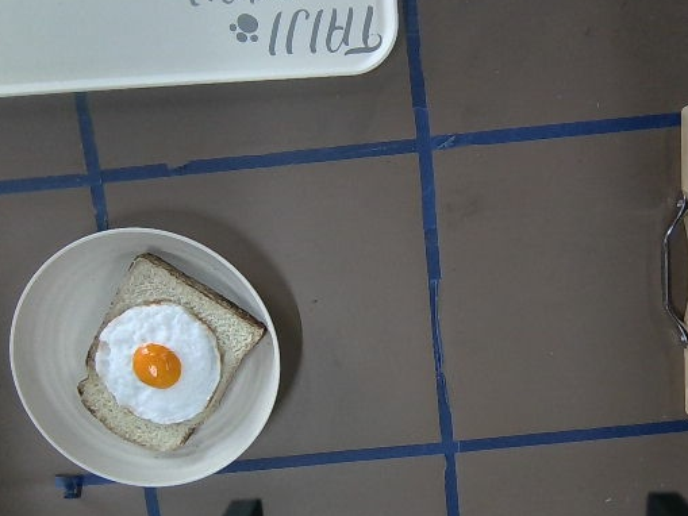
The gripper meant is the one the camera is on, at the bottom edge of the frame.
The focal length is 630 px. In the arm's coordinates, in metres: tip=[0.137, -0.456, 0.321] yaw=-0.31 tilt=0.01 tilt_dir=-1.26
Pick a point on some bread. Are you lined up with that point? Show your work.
Bread: at (153, 280)
Going straight down, the gripper lands at: (419, 309)
Gap right in the picture ≈ -0.193 m
Gap up in the picture ≈ 0.029 m
Picture right, in the arm's axes = (cos(yaw), sin(yaw)) = (cos(-0.31), sin(-0.31)) = (0.952, -0.305)
Picture up, in the arm's axes = (-sin(yaw), cos(yaw)) = (0.305, 0.952)
Move = gap right × picture right + gap up × picture up = -0.193 × (0.952, -0.305) + 0.029 × (0.305, 0.952) = (-0.175, 0.086) m
Target = tip + move = (0.137, -0.456) + (-0.175, 0.086) = (-0.038, -0.370) m
Distance to move = √((-0.175)² + 0.086²) = 0.195 m
Lined up (within 0.02 m)? 0.195 ≥ 0.02, so no
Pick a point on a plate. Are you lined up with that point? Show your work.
Plate: at (64, 304)
Going straight down, the gripper lands at: (419, 309)
Gap right in the picture ≈ -0.267 m
Gap up in the picture ≈ 0.010 m
Picture right, in the arm's axes = (cos(yaw), sin(yaw)) = (cos(-0.31), sin(-0.31)) = (0.952, -0.305)
Picture up, in the arm's axes = (-sin(yaw), cos(yaw)) = (0.305, 0.952)
Move = gap right × picture right + gap up × picture up = -0.267 × (0.952, -0.305) + 0.010 × (0.305, 0.952) = (-0.251, 0.091) m
Target = tip + move = (0.137, -0.456) + (-0.251, 0.091) = (-0.114, -0.365) m
Distance to move = √((-0.251)² + 0.091²) = 0.267 m
Lined up (within 0.02 m)? 0.267 ≥ 0.02, so no
